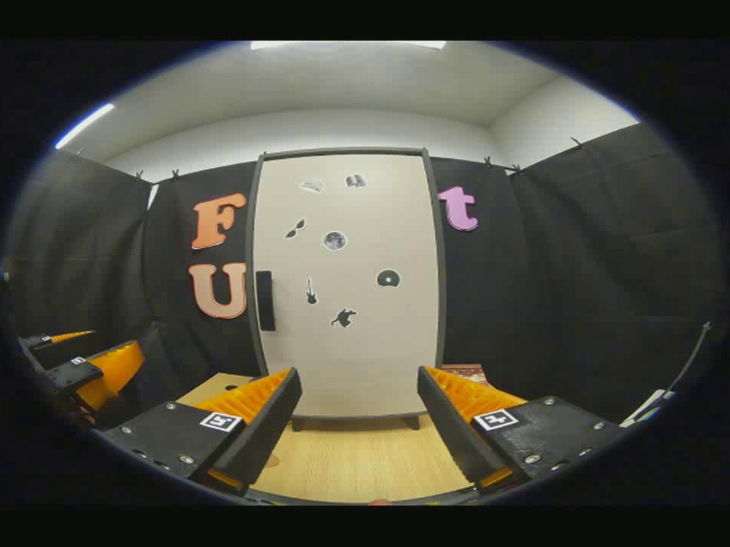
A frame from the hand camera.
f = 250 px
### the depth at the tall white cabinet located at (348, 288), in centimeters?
47.6

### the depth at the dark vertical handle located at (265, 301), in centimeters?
43.9

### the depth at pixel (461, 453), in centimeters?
6.6

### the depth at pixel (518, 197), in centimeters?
114.3

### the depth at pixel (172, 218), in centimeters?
94.6

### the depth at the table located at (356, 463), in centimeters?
41.5

